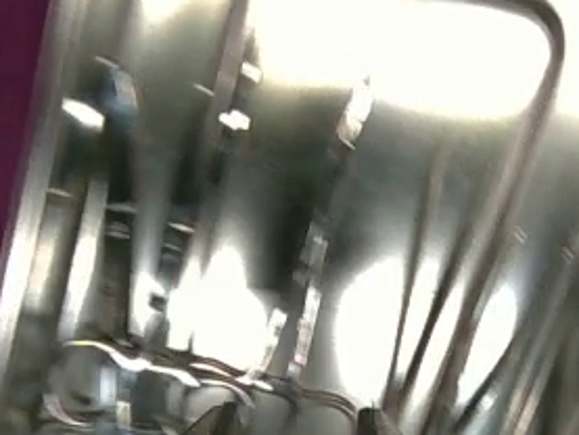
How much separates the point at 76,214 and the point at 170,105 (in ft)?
0.137

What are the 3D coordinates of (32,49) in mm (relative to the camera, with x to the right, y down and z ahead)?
(-70, -45, 236)

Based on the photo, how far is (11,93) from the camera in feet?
0.780

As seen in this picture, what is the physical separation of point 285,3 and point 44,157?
8.0cm

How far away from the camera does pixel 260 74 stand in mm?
237

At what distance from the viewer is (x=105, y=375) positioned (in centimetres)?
24.8

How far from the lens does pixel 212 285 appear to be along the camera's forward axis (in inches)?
9.67

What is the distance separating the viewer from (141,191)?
0.793 feet

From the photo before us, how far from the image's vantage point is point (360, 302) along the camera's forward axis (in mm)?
247

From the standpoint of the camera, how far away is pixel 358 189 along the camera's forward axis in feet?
0.792

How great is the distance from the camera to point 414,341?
249 millimetres

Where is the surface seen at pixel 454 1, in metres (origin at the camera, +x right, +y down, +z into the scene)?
(0.046, -0.059, 0.233)

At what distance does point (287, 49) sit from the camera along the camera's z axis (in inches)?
9.27

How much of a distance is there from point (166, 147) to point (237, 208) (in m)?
0.026

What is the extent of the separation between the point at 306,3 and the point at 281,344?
98 mm

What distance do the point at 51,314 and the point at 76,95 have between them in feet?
0.211

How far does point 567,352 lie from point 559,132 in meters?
0.066

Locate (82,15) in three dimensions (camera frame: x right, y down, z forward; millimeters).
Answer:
(-56, -54, 235)
